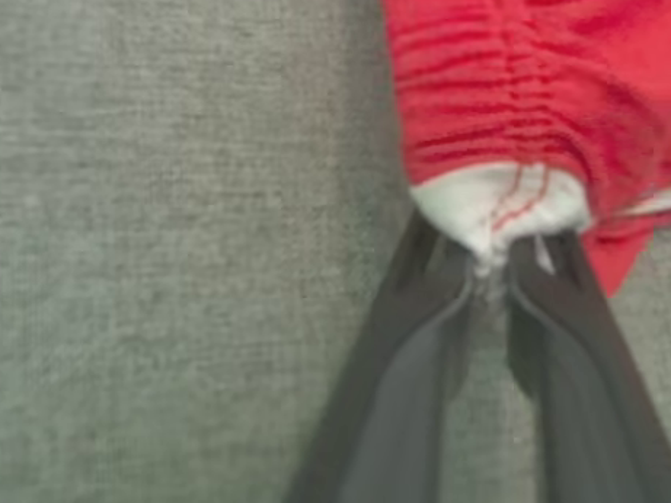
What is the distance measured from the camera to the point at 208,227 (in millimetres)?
107

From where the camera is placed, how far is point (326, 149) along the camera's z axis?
0.112 meters

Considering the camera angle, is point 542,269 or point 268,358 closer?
point 542,269

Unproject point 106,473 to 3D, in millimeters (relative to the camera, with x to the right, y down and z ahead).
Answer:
(-28, 27, 100)

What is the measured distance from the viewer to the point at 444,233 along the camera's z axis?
0.285 feet

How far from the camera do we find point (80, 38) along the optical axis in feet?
0.359

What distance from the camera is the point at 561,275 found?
0.271 feet

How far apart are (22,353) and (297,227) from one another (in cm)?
3.8

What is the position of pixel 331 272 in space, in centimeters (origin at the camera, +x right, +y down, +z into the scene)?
(0.0, 0.3, 10.9)

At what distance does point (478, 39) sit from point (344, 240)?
0.036 metres

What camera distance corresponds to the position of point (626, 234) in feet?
0.387

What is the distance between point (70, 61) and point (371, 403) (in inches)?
2.80

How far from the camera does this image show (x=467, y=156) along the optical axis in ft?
0.299

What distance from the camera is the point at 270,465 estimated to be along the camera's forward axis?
10.3 centimetres

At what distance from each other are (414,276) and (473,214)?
0.012 m

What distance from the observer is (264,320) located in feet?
0.347

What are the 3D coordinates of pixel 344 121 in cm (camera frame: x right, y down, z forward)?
(0.1, -2.1, 11.4)

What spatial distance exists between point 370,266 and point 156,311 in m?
0.030

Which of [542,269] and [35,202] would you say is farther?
[35,202]

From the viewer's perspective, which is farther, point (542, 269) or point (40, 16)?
point (40, 16)
